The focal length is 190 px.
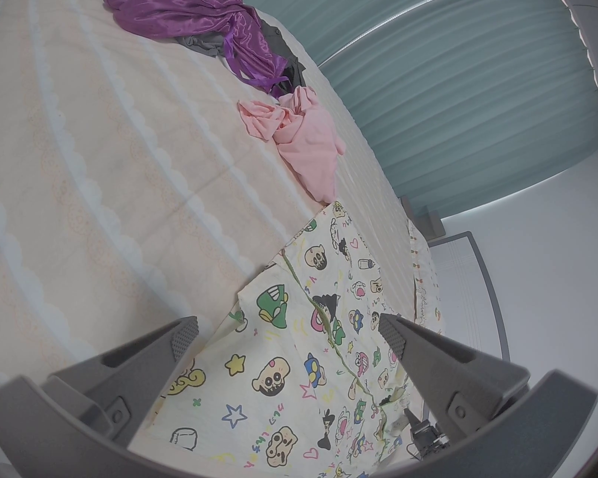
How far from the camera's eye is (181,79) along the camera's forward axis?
17.9 cm

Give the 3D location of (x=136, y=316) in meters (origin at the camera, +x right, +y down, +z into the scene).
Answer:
(-0.116, 0.059, 0.106)

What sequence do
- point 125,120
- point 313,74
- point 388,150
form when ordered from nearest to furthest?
point 125,120
point 313,74
point 388,150

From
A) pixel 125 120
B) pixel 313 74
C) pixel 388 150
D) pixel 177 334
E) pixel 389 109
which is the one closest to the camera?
pixel 177 334

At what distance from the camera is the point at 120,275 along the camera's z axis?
105 millimetres

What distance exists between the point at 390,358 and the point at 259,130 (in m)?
0.551

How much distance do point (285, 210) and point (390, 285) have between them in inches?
18.25

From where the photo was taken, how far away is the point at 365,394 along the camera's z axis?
0.300 meters

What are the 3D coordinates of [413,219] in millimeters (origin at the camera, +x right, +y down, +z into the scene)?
(1026, -162, 1580)

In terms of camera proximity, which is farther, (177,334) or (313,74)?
(313,74)

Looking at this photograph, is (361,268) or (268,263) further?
(361,268)

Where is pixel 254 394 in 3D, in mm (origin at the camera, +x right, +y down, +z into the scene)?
(-41, 153, 156)

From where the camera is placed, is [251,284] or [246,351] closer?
[246,351]

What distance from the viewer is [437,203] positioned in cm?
153.3

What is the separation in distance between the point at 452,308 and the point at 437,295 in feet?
0.592

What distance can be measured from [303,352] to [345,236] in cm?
24.7

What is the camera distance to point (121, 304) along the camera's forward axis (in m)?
0.100

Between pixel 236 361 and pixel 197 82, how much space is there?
351 mm

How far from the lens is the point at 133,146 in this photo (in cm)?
12.7

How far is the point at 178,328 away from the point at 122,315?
0.072m

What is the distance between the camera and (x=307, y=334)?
0.762 ft

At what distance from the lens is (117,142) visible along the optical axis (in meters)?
0.115

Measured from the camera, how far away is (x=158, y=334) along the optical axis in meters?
0.064
